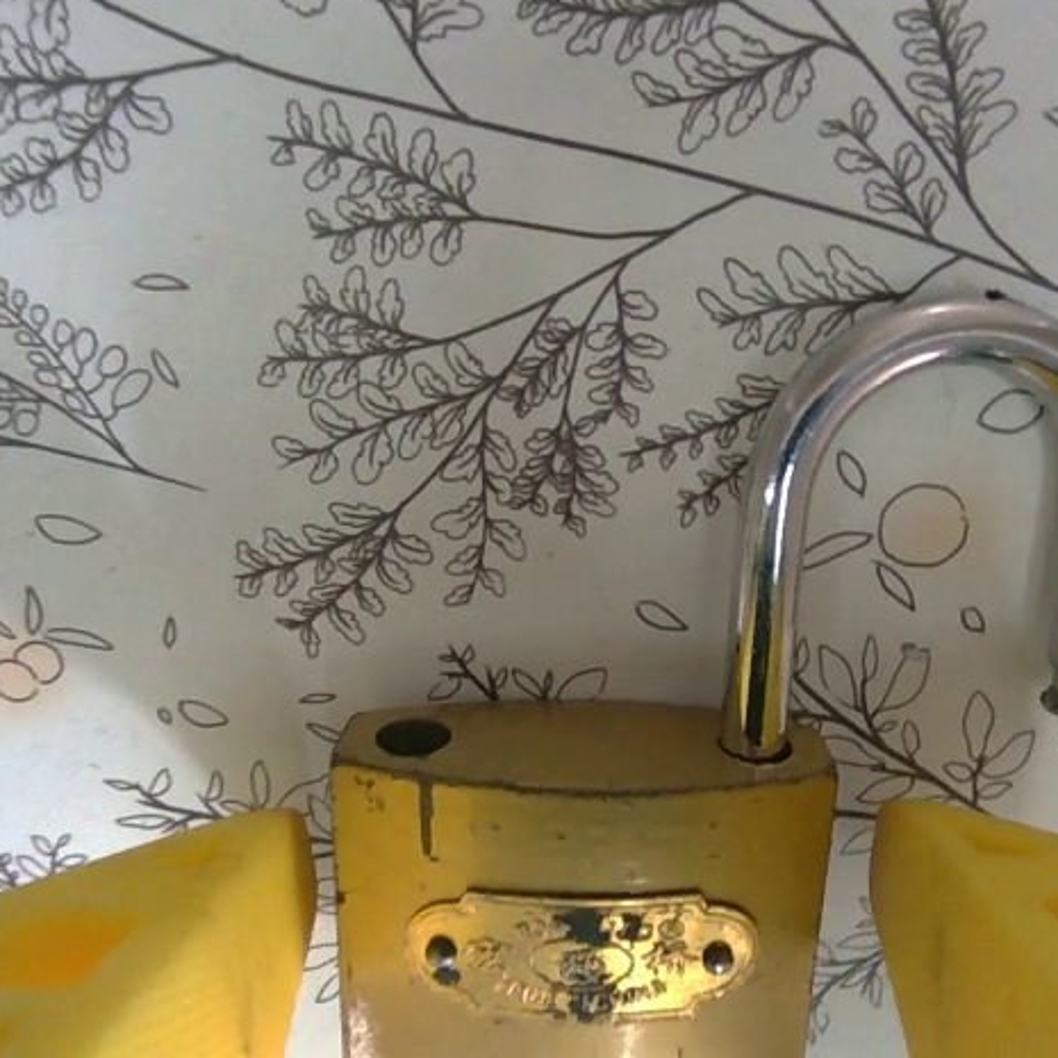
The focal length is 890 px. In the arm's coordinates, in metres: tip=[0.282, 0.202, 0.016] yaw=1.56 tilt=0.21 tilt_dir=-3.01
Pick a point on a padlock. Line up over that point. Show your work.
Padlock: pixel (572, 877)
Going straight down, the gripper lands at: (593, 849)
Gap right in the image ≈ -0.002 m
Gap up in the image ≈ 0.005 m (measured parallel to the ground, though from here the point appears below the landing spot)
Image right, in the arm's axes = (cos(yaw), sin(yaw)) = (cos(1.56), sin(1.56)) = (0.011, 1.000)
Image up, in the arm's axes = (-sin(yaw), cos(yaw)) = (-1.000, 0.011)
Move = gap right · image right + gap up · image up = -0.002 · (0.011, 1.000) + 0.005 · (-1.000, 0.011) = (-0.005, -0.002) m
Goal = tip + move = (0.282, 0.202) + (-0.005, -0.002) = (0.277, 0.200) m
Distance to move = √((-0.005)² + (-0.002)²) = 0.005 m
Lined up to begin with (within 0.02 m)? 0.005 < 0.02, so yes
